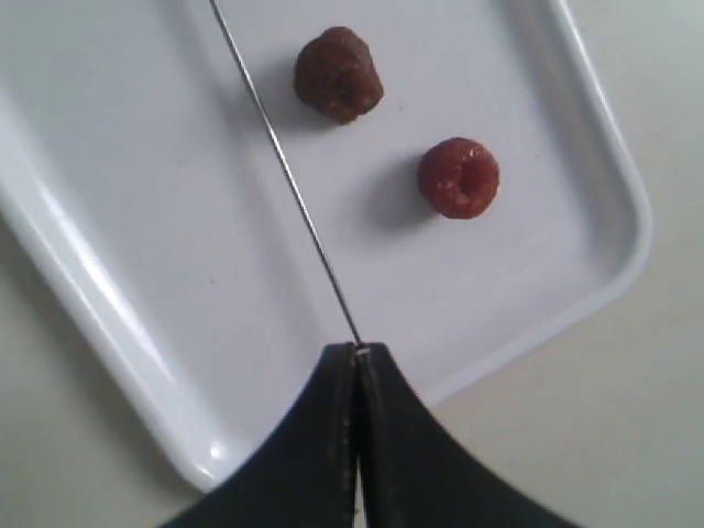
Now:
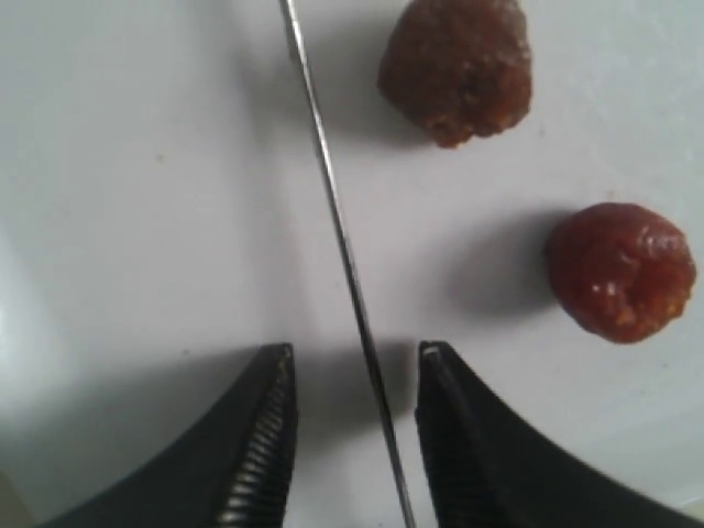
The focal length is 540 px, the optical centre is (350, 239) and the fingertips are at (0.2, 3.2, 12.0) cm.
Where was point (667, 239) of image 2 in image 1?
[472, 149]
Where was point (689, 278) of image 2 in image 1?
[494, 171]
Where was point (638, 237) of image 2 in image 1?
[457, 151]
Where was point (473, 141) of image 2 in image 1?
[359, 118]
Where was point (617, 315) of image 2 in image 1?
[456, 198]
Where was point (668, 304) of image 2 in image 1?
[488, 189]
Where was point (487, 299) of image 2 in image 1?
[390, 217]
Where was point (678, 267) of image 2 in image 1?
[484, 165]
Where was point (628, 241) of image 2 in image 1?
[453, 155]
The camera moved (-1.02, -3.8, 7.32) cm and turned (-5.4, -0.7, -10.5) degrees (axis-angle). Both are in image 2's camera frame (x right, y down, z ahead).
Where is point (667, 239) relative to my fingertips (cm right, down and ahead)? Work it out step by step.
Same point in image 1: (472, 149)
Lens distortion: small
With the camera's turn undone = (472, 149) rotated by (5.4, 0.7, 10.5) degrees = (501, 121)
Disparity in x = 501 - 667 = -166 px
Pixels from centre = 501 - 350 = 151 px
Depth = (focal length * move right - pixels from centre * move ahead) / disparity = (540 * (-1.02) - 151 * 7.32) / (-166) = (-550.8 - 1105.32) / (-166) = -1656.12 / (-166) = 10.0 cm
Right of the camera = (x - centre x) * depth / focal length = (667 - 350) * 10.0 / 540 = 5.9 cm
Down from the camera = (y - centre y) * depth / focal length = (239 - 239) * 10.0 / 540 = 0.0 cm
From the fingertips = (right, down, depth) - fingertips = (5.9, 0.0, 10.0) - (0.2, 3.2, 12.0) = (5.7, -3.2, -2.0) cm
If I closed now, would that point be between the fingertips? no
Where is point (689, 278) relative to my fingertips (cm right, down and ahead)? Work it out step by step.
Same point in image 1: (494, 171)
Lens distortion: small
With the camera's turn undone = (494, 171) rotated by (5.4, 0.7, 10.5) degrees = (518, 147)
Disparity in x = 518 - 689 = -171 px
Pixels from centre = 518 - 350 = 168 px
Depth = (focal length * move right - pixels from centre * move ahead) / disparity = (540 * (-1.02) - 168 * 7.32) / (-171) = (-550.8 - 1229.76) / (-171) = -1780.56 / (-171) = 10.4 cm
Right of the camera = (x - centre x) * depth / focal length = (689 - 350) * 10.4 / 540 = 6.5 cm
Down from the camera = (y - centre y) * depth / focal length = (278 - 239) * 10.4 / 540 = 0.8 cm
From the fingertips = (right, down, depth) - fingertips = (6.5, 0.8, 10.4) - (0.2, 3.2, 12.0) = (6.3, -2.4, -1.6) cm
If I closed now, would that point be between the fingertips? no
